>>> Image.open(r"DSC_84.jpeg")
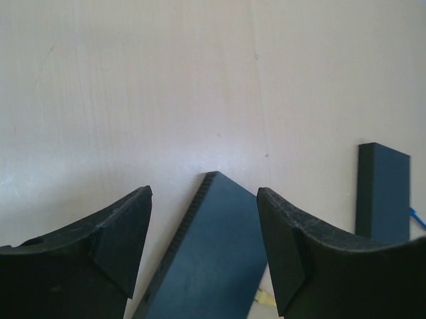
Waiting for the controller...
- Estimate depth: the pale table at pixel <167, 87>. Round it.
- I'd estimate 0.26 metres.
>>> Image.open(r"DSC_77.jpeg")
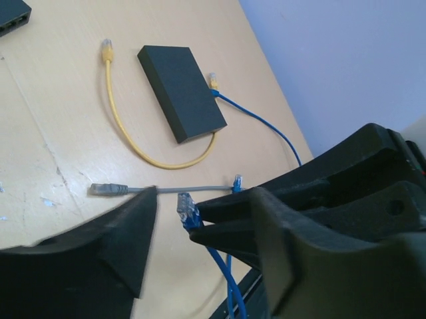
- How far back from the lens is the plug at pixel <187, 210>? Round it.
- Somewhere near 0.15 metres.
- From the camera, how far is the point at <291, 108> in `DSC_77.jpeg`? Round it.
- Looks like 0.75 metres.
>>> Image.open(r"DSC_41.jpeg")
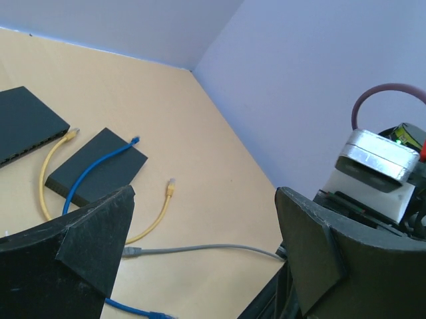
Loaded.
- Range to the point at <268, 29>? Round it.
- 0.80 metres.
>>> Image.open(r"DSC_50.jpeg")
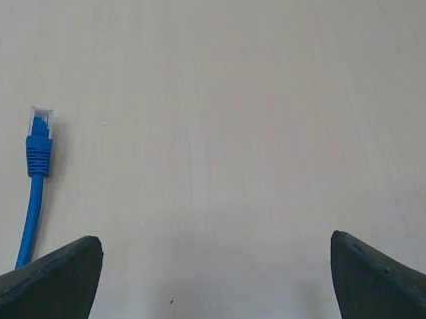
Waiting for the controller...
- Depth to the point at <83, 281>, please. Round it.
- About 0.13 metres from the camera.
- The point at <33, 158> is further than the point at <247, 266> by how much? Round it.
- Just about 0.03 metres.
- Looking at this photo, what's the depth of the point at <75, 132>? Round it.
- The depth is 0.25 metres.
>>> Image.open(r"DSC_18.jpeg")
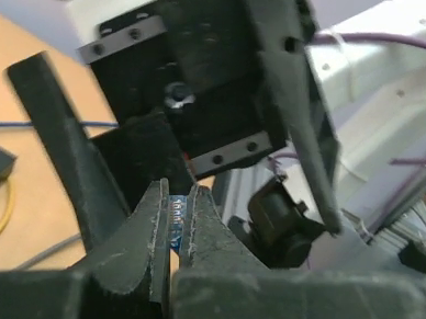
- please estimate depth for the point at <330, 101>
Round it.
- Roughly 0.36 metres.
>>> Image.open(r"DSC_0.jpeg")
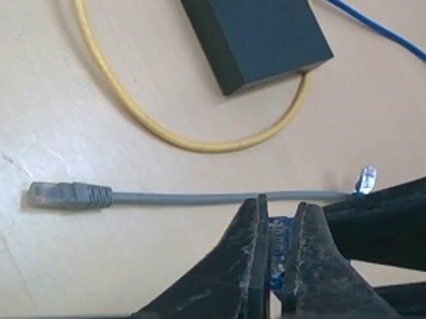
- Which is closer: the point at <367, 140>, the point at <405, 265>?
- The point at <405, 265> sits closer.
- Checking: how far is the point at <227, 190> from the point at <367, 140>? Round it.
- My estimate is 0.16 metres.
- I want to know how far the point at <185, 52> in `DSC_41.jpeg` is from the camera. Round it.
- The point at <185, 52> in `DSC_41.jpeg` sits about 0.89 metres away.
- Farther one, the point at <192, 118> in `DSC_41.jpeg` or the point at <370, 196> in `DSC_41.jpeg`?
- The point at <192, 118> in `DSC_41.jpeg` is the more distant one.
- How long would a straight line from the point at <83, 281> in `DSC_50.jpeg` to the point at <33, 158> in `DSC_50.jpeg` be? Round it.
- Straight line: 0.12 metres.
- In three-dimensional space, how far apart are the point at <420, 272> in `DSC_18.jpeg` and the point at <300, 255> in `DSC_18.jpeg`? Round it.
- Looks like 0.46 metres.
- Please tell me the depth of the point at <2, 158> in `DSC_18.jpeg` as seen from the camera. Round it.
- Its depth is about 0.46 metres.
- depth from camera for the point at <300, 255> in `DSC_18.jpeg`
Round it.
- The camera is 0.51 metres from the point at <300, 255> in `DSC_18.jpeg`.
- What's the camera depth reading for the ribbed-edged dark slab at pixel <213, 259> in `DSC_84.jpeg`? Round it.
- Close to 0.24 metres.
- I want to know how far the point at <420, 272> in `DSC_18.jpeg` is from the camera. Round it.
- It's 0.84 metres away.
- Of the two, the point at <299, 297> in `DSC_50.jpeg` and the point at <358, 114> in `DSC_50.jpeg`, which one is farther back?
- The point at <358, 114> in `DSC_50.jpeg` is farther.
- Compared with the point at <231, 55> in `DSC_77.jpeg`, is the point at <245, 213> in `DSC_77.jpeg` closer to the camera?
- Yes.
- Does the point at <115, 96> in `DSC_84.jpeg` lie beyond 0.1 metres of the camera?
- Yes.
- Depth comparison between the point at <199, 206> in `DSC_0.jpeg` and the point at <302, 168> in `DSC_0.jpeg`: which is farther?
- Probably the point at <302, 168> in `DSC_0.jpeg`.
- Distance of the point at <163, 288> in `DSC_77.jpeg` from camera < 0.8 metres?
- Yes.
